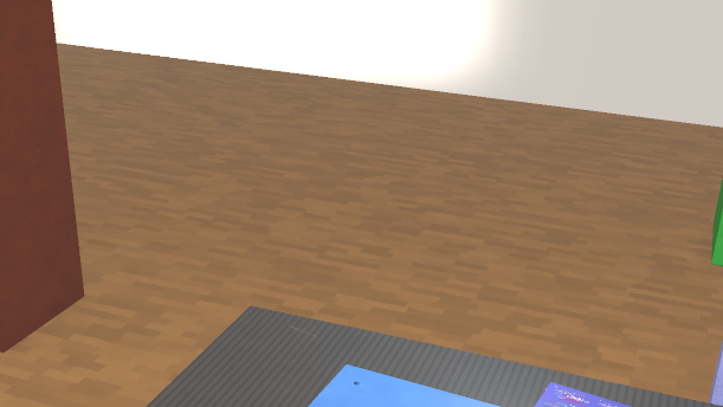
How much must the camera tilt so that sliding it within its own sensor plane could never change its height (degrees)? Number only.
68
